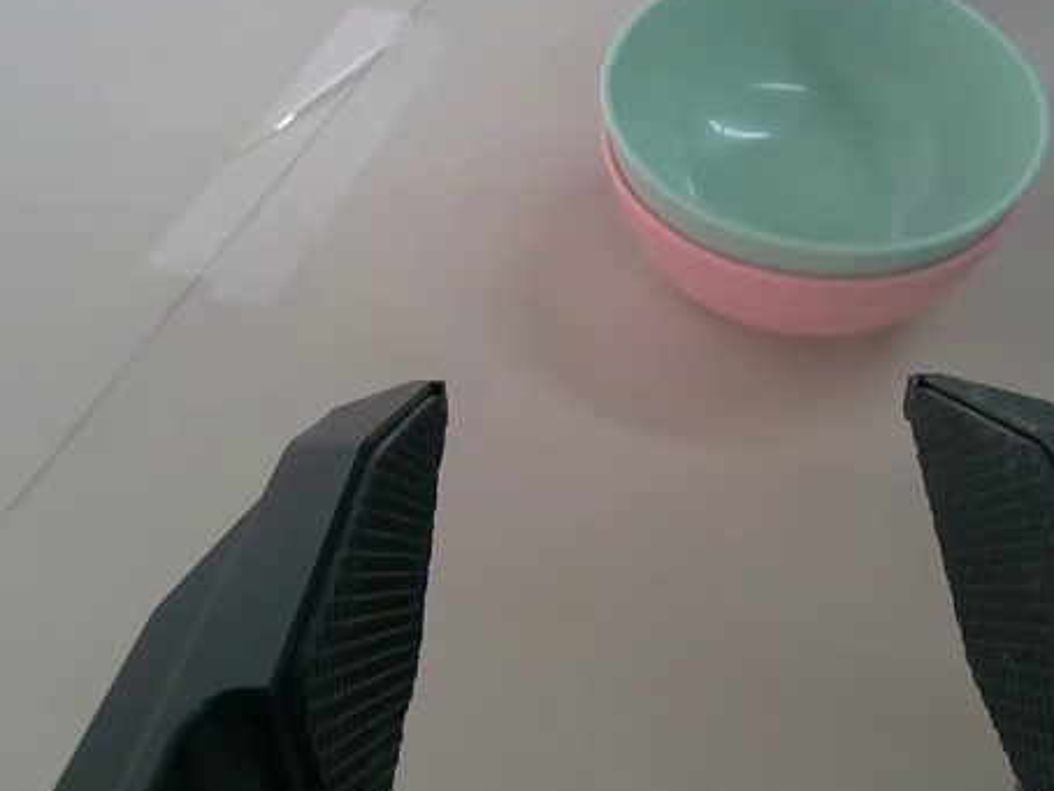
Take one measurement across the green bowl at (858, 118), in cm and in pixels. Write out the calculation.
Actual span ≈ 13.0 cm
Endpoints: (607, 118), (1048, 118)
Apparent span = 1048 − 607 = 441 px
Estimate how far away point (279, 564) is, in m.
0.066
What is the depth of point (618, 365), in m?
0.296
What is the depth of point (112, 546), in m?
0.271
